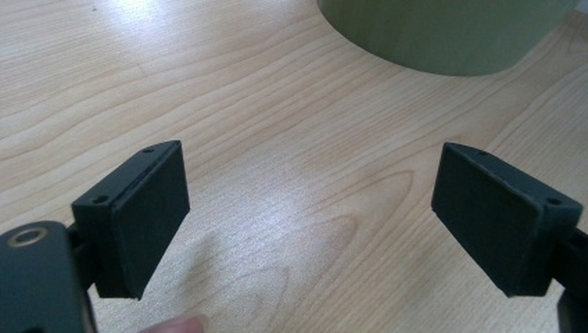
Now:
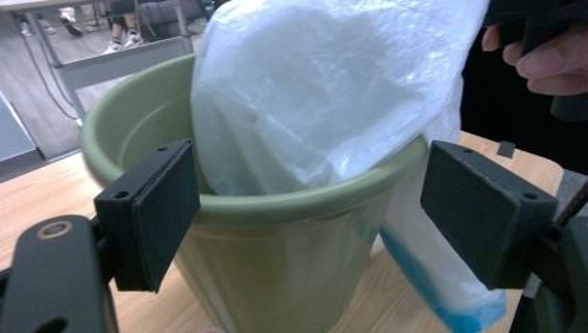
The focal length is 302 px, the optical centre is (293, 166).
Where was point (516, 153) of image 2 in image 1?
out of view
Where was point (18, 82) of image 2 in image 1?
out of view
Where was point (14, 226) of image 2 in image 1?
out of view
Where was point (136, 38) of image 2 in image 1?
out of view
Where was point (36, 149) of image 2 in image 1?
out of view
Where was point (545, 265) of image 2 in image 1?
on the gripper
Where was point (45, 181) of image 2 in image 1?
out of view
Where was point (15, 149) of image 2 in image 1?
out of view
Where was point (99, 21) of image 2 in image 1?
out of view
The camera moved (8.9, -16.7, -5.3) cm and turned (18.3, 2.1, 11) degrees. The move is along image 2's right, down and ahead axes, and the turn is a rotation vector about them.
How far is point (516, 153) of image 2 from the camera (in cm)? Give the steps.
Match in image 1: out of view, so can't triangulate
Estimated depth ≈ 46.5 cm
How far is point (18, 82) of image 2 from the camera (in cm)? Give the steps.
Match in image 1: out of view, so can't triangulate
Estimated depth ≈ 234.5 cm
